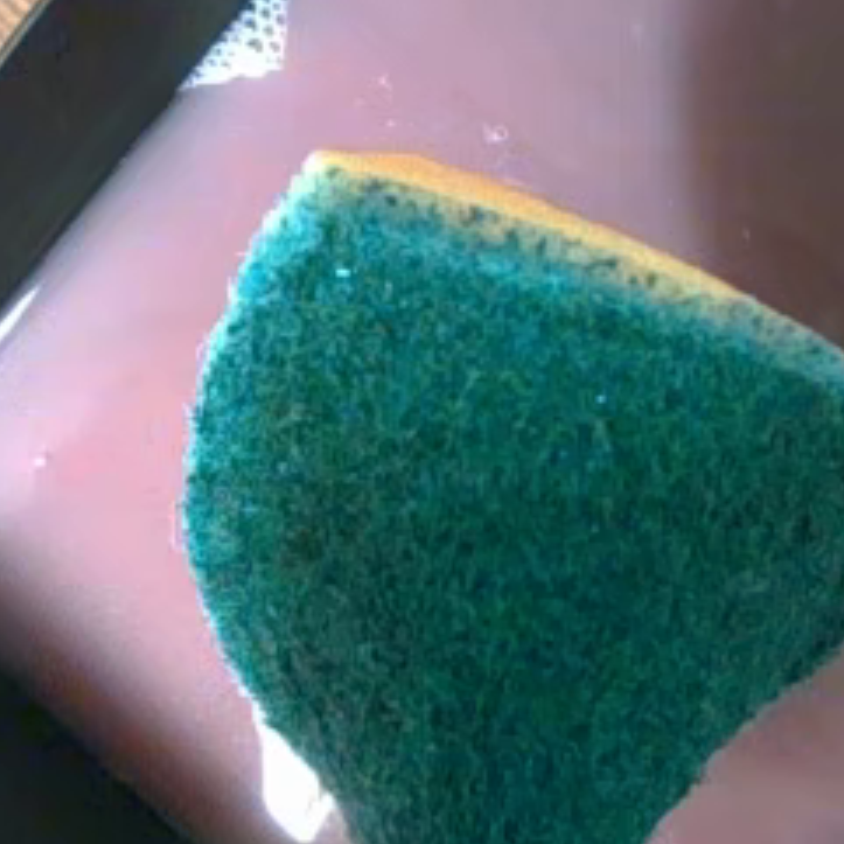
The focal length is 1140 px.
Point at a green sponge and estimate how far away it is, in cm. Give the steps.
Location: (565, 499)
Endpoints: (272, 721), (755, 306)
Apparent size = sqrt((755 - 272)**2 + (721 - 306)**2) = 637 px
True size ~ 3.9 cm
Depth = focal length * true size / apparent size = 1140 * 3.9 / 637 = 7.0 cm
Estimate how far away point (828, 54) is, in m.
0.170
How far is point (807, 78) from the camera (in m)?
0.171
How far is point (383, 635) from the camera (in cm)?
6.8
